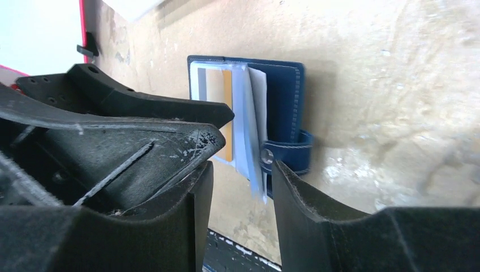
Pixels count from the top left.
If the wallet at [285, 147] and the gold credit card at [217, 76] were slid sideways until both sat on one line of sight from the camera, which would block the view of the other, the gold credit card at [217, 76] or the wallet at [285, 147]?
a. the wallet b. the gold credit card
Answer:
a
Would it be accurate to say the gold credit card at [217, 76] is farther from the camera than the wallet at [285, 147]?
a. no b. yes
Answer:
b
